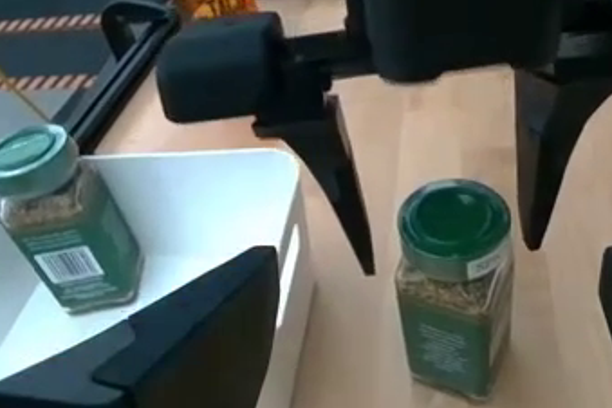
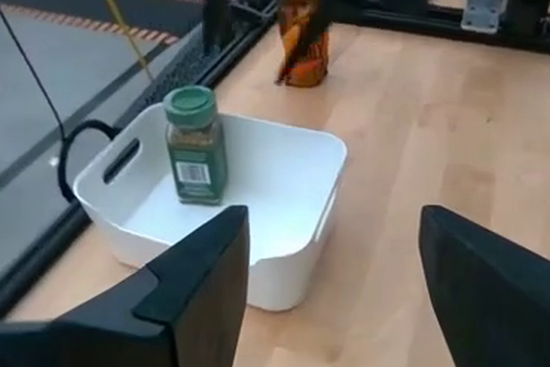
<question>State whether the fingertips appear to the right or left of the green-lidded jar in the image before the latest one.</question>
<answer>left</answer>
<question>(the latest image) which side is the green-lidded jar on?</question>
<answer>left</answer>
